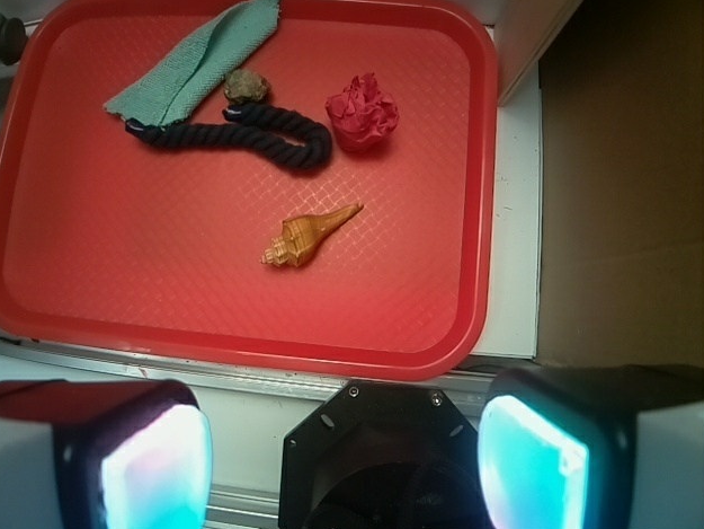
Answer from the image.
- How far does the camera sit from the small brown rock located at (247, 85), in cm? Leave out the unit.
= 28.1
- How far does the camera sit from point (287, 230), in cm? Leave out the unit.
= 27.1
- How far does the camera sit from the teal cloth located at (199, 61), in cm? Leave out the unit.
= 30.0
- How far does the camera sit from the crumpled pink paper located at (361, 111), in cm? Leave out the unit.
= 26.2
